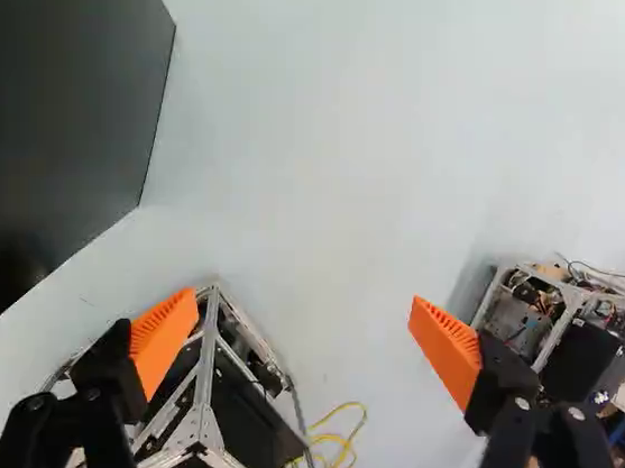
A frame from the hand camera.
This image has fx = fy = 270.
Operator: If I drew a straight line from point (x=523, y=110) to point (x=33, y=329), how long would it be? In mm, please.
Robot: 1777 mm
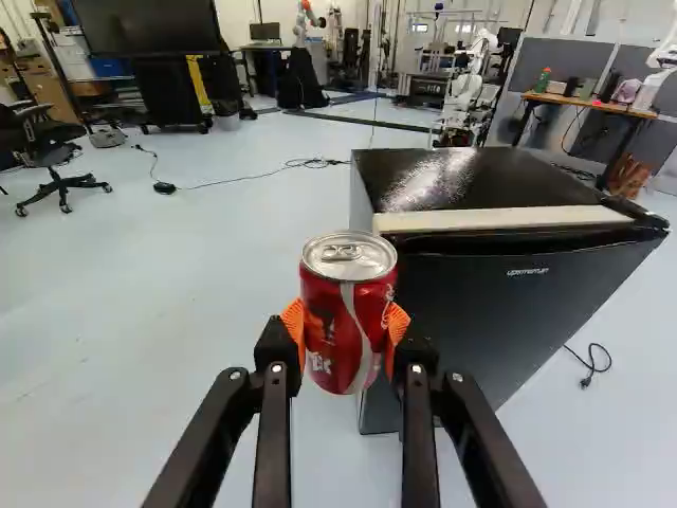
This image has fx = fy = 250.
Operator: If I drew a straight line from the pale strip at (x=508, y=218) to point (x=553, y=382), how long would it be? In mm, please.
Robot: 1007 mm
